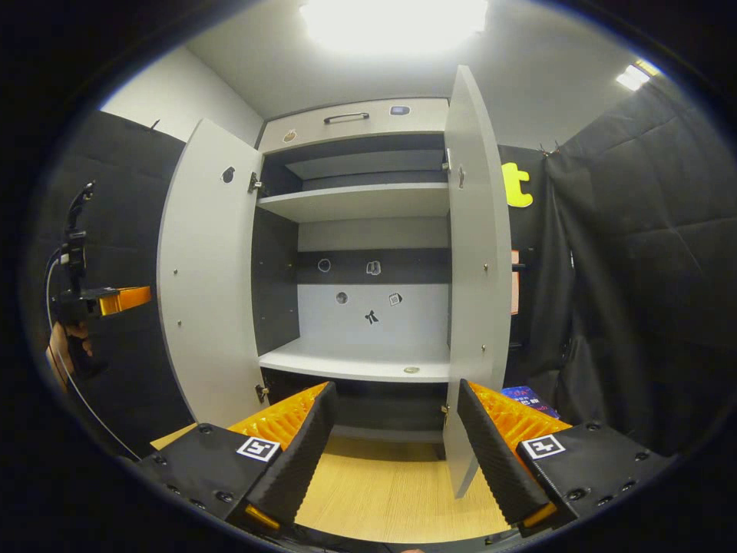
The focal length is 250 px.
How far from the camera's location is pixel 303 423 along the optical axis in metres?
0.093

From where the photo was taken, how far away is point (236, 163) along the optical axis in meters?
0.427

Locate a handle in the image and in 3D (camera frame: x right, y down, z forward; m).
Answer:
[345,117], at (-0.070, -0.432, 0.474)

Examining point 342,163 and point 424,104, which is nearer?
point 424,104

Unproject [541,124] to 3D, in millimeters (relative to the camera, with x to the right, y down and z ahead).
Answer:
(948, -1022, 881)

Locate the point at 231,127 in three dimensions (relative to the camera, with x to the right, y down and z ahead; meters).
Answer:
(-0.347, -0.405, 0.422)

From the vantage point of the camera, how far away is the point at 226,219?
43.5cm

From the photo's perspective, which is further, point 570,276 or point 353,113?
point 570,276

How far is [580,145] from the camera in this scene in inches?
23.55

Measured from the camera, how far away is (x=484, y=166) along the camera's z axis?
8.33 inches

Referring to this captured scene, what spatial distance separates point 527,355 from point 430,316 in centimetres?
60.3

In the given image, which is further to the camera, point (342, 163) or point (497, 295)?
point (342, 163)

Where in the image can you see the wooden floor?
(388, 484)

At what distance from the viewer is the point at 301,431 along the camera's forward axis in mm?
86

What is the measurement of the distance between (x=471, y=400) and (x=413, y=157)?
644 mm

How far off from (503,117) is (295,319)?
1.544 metres

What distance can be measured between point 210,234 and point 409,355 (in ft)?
1.880

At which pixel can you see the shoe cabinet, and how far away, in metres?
(357, 203), 0.559 metres

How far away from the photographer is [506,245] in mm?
196

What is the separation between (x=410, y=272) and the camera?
0.700 metres
